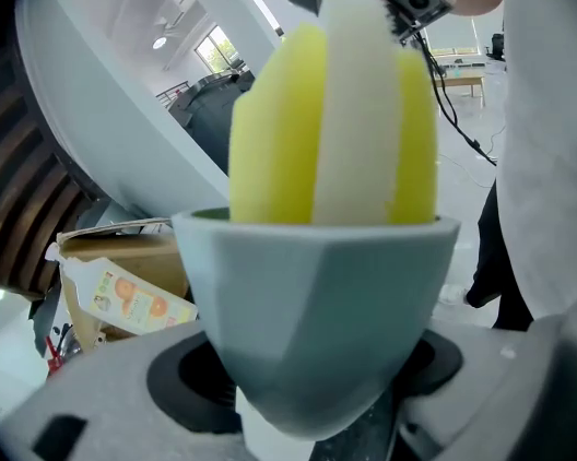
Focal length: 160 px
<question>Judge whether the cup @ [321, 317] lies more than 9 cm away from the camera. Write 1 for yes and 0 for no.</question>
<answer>0</answer>
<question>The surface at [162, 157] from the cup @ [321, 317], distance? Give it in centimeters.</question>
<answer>Roughly 91.4 cm in a straight line.</answer>
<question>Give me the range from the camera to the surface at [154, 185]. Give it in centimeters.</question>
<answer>It's roughly 87.0 cm from the lens.</answer>
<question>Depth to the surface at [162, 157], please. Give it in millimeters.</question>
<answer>The depth is 635 mm.</answer>
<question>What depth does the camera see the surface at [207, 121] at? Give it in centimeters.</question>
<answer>Its depth is about 74.2 cm.</answer>
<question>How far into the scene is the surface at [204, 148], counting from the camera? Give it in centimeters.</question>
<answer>About 83.3 cm.</answer>
